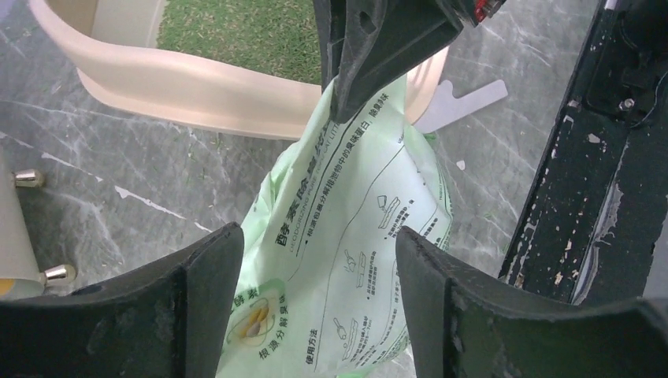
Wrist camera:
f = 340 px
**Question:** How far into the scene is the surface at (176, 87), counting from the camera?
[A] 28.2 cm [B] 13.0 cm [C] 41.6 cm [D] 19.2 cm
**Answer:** [A]

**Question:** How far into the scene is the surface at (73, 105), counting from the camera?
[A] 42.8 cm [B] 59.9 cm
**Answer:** [A]

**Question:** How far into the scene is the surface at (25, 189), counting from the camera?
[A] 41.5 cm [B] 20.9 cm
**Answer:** [A]

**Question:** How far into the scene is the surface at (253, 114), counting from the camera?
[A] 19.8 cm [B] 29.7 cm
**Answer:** [B]

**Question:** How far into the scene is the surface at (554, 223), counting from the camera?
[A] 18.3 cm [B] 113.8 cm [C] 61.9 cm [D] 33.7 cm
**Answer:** [D]

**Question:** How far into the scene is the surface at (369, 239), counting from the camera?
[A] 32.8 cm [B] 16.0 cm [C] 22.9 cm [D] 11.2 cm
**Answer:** [C]

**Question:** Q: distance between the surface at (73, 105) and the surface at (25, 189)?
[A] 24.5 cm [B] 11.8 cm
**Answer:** [B]

